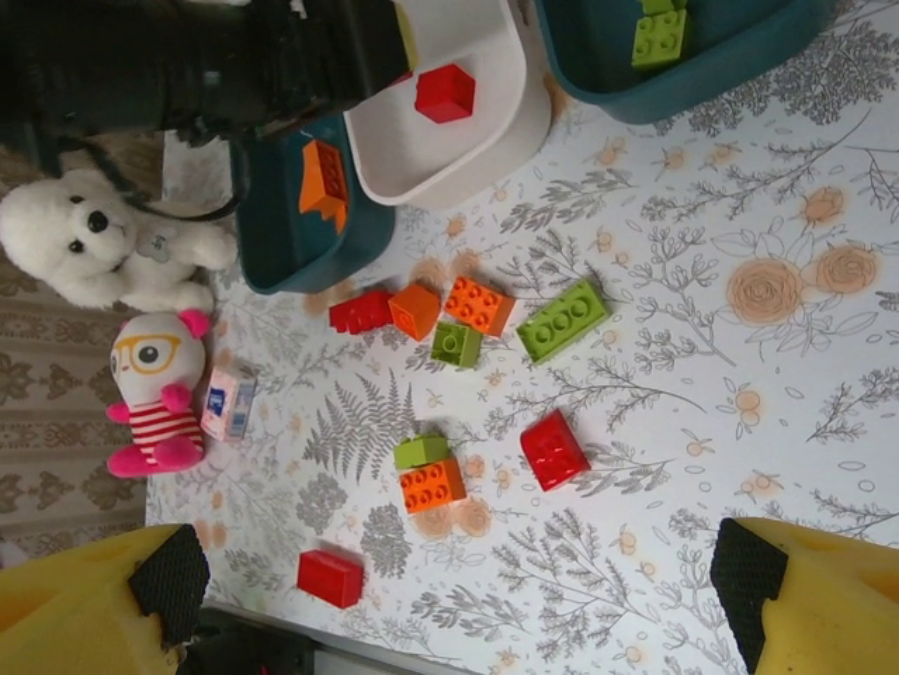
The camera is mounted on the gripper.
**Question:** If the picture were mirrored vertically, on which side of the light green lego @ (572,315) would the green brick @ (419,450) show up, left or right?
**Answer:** left

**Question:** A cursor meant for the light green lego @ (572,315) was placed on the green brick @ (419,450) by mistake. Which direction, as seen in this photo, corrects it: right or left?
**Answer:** right

